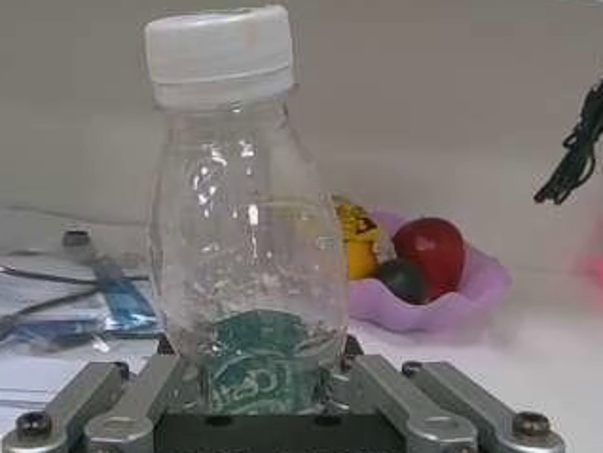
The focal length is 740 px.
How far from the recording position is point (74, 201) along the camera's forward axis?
30.97 inches

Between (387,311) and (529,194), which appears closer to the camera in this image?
(387,311)

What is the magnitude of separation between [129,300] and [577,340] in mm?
461

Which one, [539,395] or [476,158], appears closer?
[539,395]

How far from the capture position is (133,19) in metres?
0.727

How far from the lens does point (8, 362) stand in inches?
20.94

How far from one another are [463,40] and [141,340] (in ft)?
1.590

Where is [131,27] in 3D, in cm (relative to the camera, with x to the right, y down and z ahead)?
(-17.2, -20.2, 72.9)

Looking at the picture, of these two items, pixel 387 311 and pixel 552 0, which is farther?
pixel 552 0

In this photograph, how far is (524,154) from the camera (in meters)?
0.901

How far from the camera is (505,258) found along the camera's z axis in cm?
94.8

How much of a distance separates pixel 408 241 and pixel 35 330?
0.392m

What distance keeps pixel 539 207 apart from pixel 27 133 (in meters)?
0.604

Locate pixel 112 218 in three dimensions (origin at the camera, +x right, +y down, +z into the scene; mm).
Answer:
(-209, -8, 805)

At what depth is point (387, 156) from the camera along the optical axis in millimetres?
859

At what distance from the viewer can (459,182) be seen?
895 mm

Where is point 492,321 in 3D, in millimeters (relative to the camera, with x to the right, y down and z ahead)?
(194, 97, 798)

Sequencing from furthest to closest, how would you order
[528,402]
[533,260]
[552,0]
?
[533,260] > [552,0] > [528,402]

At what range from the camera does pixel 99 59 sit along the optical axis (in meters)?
0.736

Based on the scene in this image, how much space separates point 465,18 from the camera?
81.7 centimetres

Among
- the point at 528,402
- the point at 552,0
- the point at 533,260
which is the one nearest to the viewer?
the point at 528,402

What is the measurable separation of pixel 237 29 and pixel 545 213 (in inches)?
32.78

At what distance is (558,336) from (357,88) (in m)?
0.331
